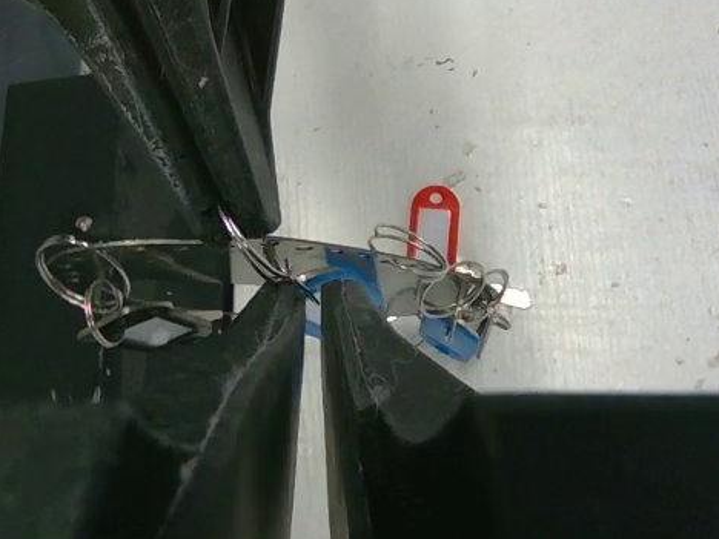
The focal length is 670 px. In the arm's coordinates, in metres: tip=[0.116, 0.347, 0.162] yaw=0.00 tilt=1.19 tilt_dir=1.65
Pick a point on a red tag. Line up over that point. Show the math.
Red tag: pixel (435, 208)
Spot straight below the gripper: (389, 358)
Gap right in the picture ≈ 0.024 m
Gap up in the picture ≈ 0.069 m
Picture right, in the arm's axes = (cos(yaw), sin(yaw)) = (cos(0.00), sin(0.00)) = (1.000, 0.000)
Picture up, in the arm's axes = (-sin(yaw), cos(yaw)) = (0.000, 1.000)
Move = gap right · picture right + gap up · picture up = 0.024 · (1.000, 0.000) + 0.069 · (0.000, 1.000) = (0.024, 0.069) m
New position = tip + move = (0.116, 0.347) + (0.024, 0.069) = (0.140, 0.416) m
Distance to move = √(0.024² + 0.069²) = 0.073 m
Already lined up (within 0.02 m)? 0.073 ≥ 0.02, so no
